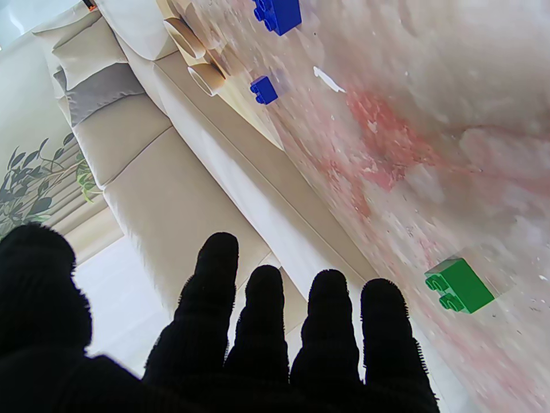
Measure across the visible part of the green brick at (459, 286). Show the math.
Real size ≈ 3.3 cm
Opposite edges: (439, 301), (476, 274)
Size in pixels = √((476 - 439)² + (301 - 274)²) = 46 px
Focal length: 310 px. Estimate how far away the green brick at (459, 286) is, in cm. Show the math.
Distance = focal length × real size / size in pixels = 310 × 3.3 / 46 = 22.2 cm
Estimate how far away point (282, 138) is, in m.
0.52
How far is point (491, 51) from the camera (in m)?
0.11
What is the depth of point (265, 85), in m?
0.40
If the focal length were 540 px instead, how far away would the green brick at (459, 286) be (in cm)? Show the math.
Distance = focal length × real size / size in pixels = 540 × 3.3 / 46 = 38.7 cm
